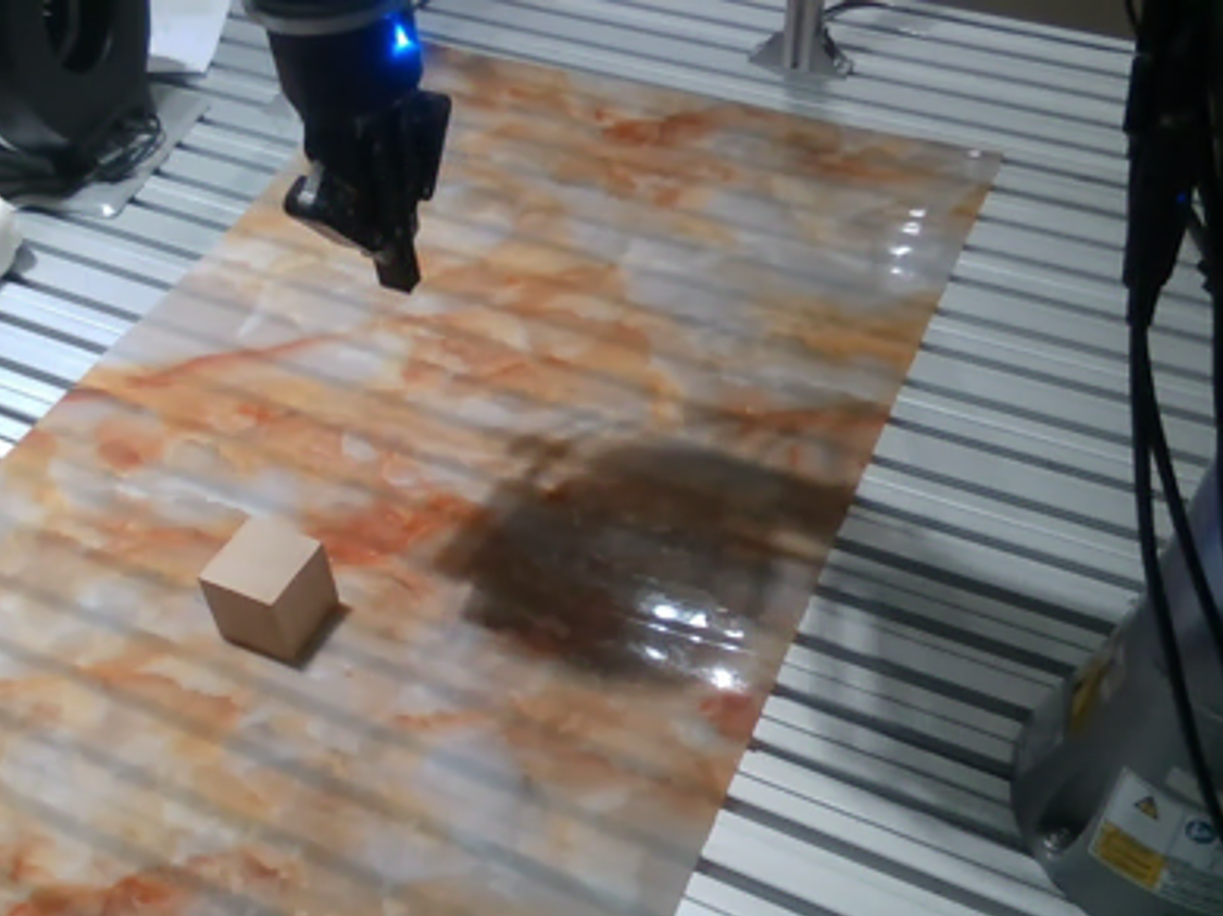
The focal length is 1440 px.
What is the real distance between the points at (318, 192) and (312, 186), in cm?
0.5
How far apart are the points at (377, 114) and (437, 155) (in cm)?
6.1
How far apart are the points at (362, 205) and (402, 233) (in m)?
0.037
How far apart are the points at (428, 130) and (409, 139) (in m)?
0.034
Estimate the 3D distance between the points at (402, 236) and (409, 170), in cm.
4.5
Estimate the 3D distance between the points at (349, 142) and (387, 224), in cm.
5.9
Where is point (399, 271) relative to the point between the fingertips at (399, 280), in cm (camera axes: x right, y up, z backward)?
0.2, 0.2, 2.0
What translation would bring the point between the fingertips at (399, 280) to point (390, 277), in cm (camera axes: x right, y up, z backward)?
-0.3, -0.3, 2.2
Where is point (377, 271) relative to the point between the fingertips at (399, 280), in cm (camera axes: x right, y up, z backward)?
-1.0, 0.1, 2.1
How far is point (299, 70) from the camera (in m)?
0.716
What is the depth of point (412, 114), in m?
0.772
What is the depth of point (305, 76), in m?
0.717
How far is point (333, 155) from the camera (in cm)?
74.1
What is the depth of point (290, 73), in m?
0.722
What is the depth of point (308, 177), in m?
0.746
